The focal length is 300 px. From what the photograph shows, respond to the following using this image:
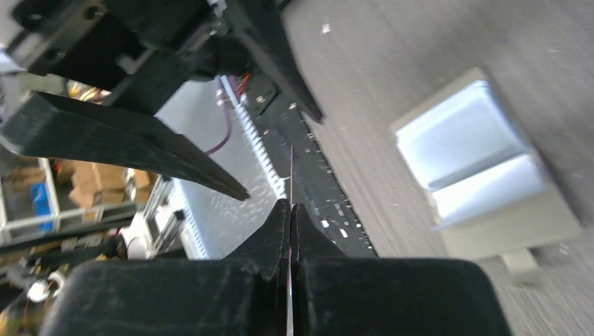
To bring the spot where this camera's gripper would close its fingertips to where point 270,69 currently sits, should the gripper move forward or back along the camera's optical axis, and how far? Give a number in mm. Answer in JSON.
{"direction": "forward", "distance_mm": 19}

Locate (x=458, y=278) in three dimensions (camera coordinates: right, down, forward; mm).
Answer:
(17, 12, 33)

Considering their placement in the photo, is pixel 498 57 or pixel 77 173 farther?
pixel 77 173

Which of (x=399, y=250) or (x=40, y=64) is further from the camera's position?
(x=399, y=250)

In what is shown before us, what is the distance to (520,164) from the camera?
254 millimetres

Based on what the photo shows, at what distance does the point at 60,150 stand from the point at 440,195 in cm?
30.3

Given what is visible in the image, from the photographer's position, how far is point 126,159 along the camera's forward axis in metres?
0.139

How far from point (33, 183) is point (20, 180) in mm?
116

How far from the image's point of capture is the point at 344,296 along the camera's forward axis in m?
0.031

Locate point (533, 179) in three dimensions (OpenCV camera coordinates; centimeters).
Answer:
(19.2, 0.8, 24.5)

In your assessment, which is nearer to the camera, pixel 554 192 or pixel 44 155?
pixel 44 155

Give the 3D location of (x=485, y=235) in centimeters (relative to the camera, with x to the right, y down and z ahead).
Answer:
(16.9, 6.0, 27.3)

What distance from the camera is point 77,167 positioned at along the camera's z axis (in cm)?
325.3

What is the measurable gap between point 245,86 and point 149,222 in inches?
27.61

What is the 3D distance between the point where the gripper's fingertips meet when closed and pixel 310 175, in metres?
0.299

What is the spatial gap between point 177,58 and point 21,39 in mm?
67

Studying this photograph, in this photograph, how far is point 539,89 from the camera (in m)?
0.244

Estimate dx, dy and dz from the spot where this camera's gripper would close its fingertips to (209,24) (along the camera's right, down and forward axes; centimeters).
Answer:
(-4.4, -9.4, 1.1)

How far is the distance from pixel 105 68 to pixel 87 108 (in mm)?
31

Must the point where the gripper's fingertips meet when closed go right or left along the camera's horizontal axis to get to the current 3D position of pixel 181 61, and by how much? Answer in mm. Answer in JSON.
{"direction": "left", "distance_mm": 61}

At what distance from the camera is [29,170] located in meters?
3.344

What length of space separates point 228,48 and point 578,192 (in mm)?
444

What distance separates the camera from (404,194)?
34.5 cm

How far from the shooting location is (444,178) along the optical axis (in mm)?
297

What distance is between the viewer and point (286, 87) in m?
0.173

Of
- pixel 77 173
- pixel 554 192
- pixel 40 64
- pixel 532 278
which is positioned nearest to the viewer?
pixel 40 64

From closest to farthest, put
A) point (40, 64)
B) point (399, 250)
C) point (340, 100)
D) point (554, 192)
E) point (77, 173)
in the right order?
point (40, 64), point (554, 192), point (399, 250), point (340, 100), point (77, 173)
